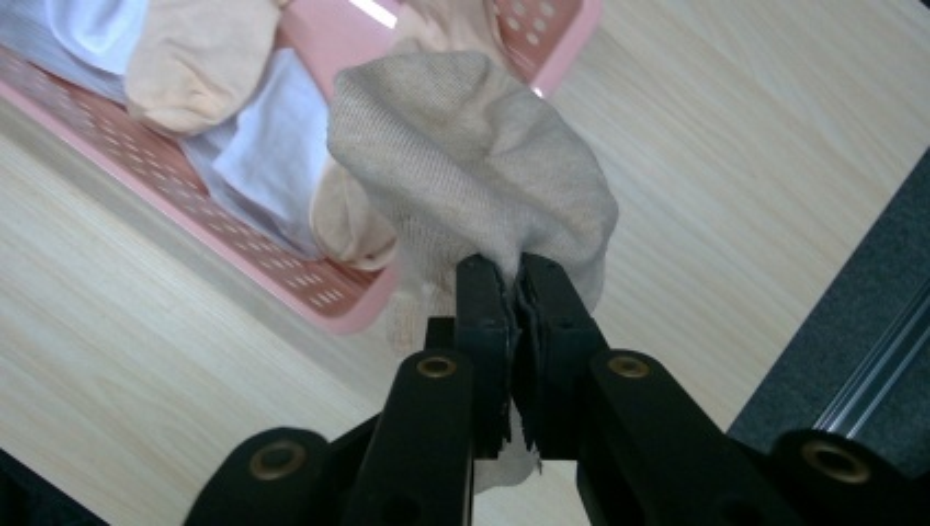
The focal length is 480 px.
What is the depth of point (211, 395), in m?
0.29
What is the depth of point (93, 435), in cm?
28.9
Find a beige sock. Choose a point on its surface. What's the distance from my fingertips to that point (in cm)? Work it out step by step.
Where the fingertips would meet: pixel (501, 299), depth ~ 11.2 cm
Beige sock: pixel (202, 51), depth ~ 27.1 cm
Forward = object depth - fingertip depth = 27.1 - 11.2 = 15.9 cm
Right of the fingertips ~ -15.8 cm
Down from the fingertips ~ -13.0 cm
Distance = sqrt(forward**2 + right**2 + down**2) = sqrt(15.9**2 + (-15.8)**2 + (-13.0)**2) = 25.9 cm
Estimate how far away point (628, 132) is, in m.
0.32
